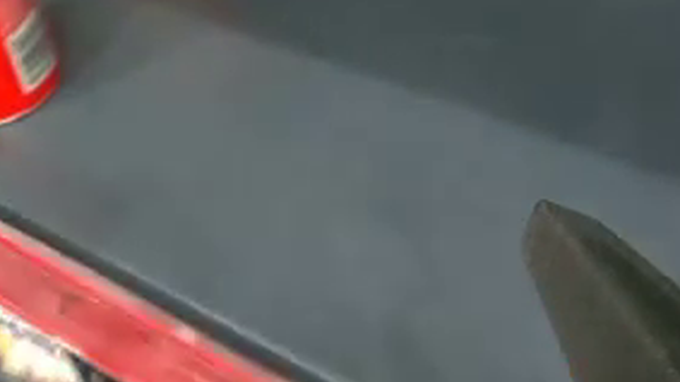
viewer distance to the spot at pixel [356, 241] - 31.5cm
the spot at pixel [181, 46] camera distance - 38.2cm
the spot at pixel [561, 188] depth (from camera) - 33.1cm
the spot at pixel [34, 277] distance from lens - 31.8cm
